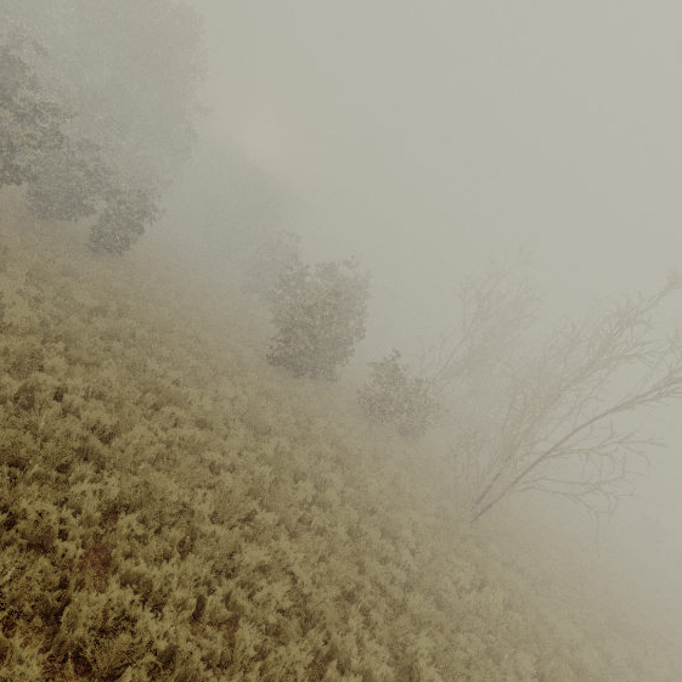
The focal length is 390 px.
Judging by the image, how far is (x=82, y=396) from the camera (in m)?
8.46

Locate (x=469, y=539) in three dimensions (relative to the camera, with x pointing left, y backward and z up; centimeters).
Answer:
(-437, -1371, -675)

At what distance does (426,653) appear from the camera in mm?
6799

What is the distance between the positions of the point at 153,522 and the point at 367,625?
14.4 feet

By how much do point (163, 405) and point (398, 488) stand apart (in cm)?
865

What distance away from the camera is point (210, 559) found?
6.34 meters

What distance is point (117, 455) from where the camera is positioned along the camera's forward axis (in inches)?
257

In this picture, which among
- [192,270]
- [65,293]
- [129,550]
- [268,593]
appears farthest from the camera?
[192,270]

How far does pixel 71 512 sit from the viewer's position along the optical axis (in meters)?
5.15

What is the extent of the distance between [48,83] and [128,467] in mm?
20675

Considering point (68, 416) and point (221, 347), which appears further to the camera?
point (221, 347)

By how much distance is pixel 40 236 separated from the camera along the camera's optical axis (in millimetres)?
16631

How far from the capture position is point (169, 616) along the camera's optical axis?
4.89 m

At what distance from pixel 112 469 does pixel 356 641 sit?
510 centimetres

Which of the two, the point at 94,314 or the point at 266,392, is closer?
the point at 94,314

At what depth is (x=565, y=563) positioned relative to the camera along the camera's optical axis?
17.4 meters

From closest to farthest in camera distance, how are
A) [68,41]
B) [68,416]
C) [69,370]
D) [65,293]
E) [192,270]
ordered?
[68,416] < [69,370] < [65,293] < [68,41] < [192,270]

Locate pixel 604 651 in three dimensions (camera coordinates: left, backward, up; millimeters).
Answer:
(-7494, -11721, -8828)

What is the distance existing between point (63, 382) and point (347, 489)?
303 inches

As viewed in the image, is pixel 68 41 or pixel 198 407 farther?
pixel 68 41

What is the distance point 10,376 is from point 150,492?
4.03 meters

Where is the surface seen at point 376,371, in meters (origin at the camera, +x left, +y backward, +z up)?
(-1.73, -19.73, -1.51)

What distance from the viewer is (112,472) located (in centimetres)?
671
